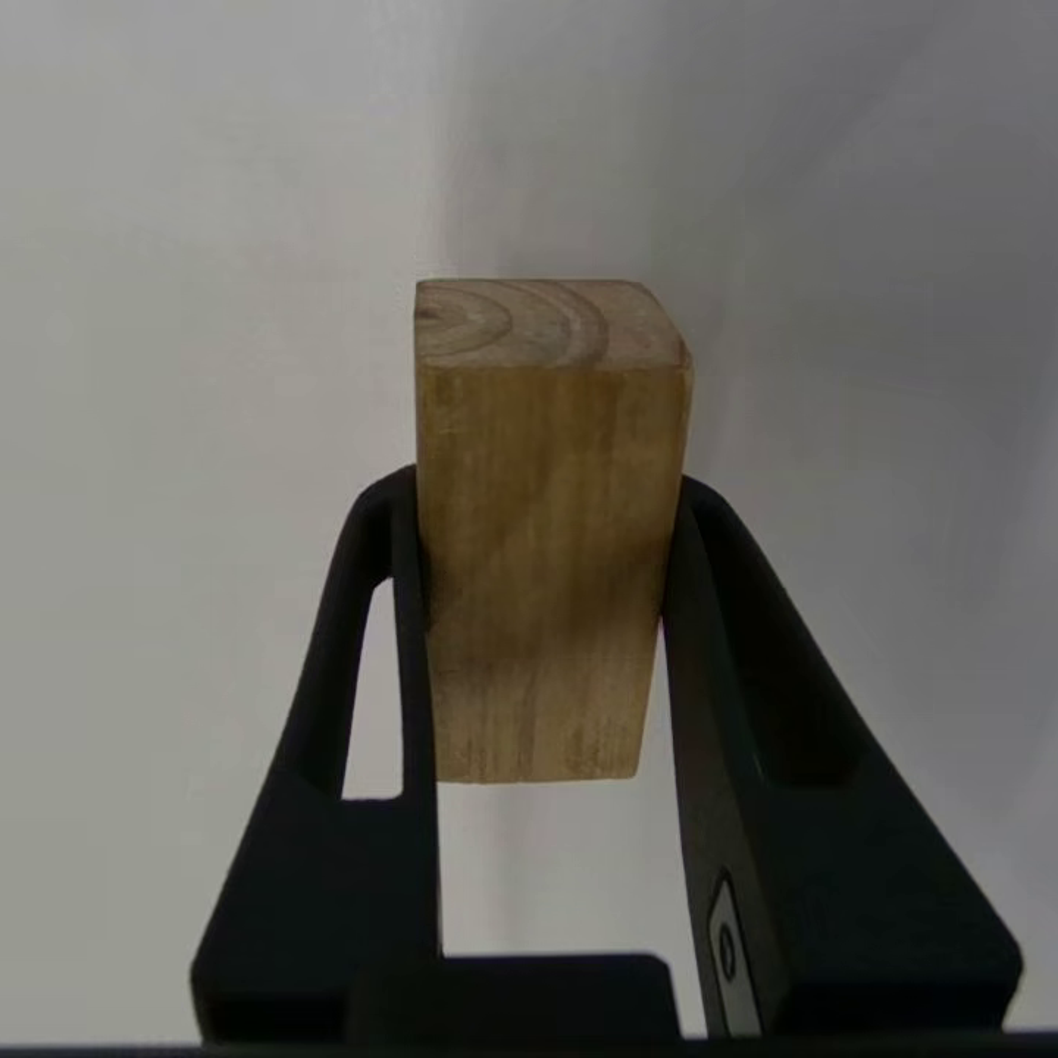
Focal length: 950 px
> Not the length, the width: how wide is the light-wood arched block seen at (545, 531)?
A gripper closing on the light-wood arched block seen at (545, 531) needs an opening of about 1.1 inches.
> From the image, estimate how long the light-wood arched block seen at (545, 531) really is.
The longest visible dimension of the light-wood arched block seen at (545, 531) is 2.5 inches.
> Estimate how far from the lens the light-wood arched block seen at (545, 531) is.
In camera coordinates, the light-wood arched block seen at (545, 531) has a depth of 4.2 inches.
